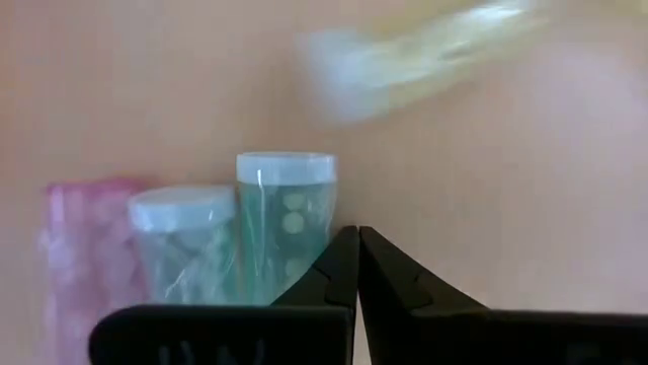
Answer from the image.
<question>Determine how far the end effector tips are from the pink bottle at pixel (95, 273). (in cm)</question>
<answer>about 8.3 centimeters</answer>
